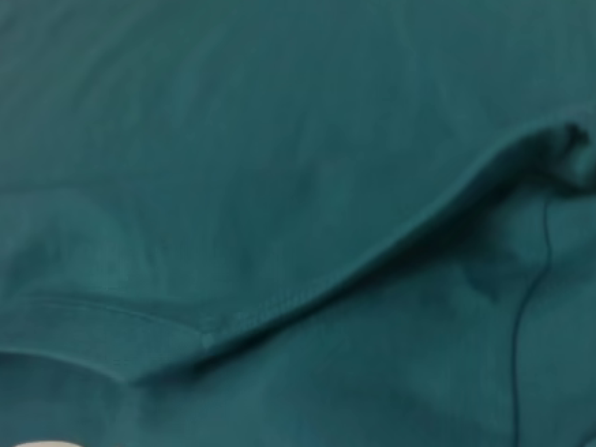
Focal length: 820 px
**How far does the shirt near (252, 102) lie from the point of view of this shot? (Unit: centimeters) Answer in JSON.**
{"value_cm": 34.8}

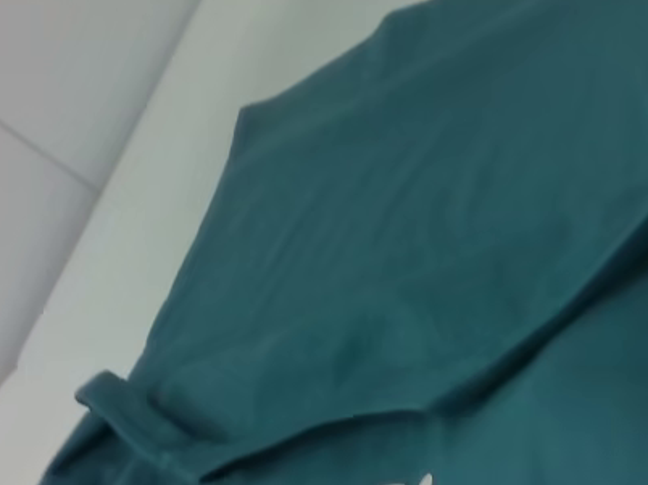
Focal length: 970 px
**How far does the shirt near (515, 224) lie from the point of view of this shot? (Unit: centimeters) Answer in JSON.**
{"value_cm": 42.8}

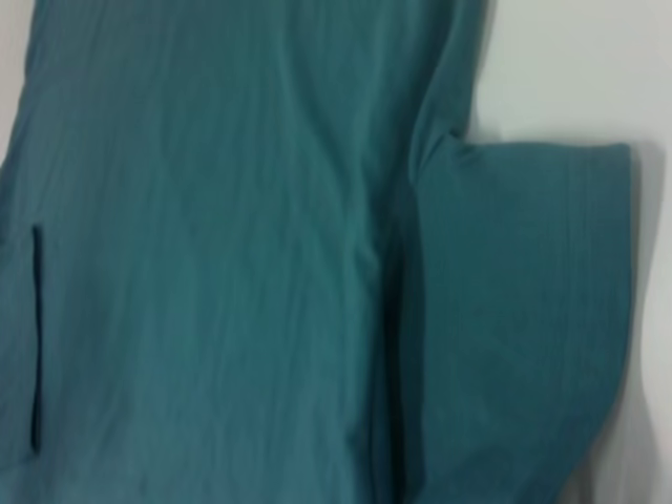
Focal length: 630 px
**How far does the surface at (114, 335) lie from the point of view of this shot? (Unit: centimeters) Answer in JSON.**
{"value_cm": 42.2}

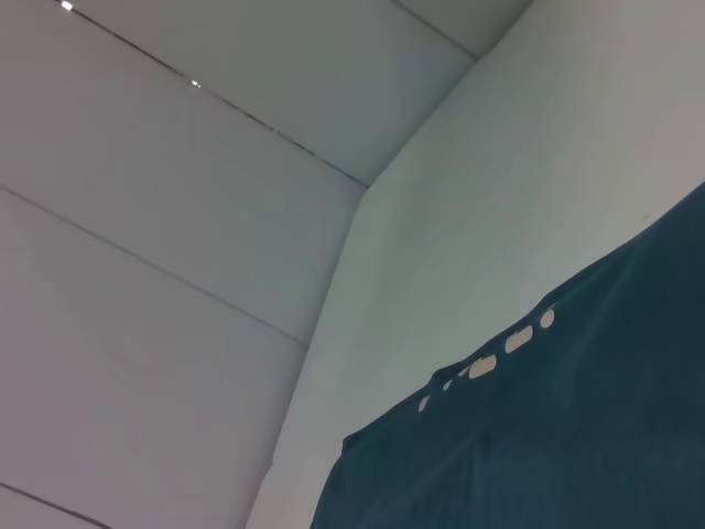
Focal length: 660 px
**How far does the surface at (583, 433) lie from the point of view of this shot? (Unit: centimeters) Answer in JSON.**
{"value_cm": 37.1}

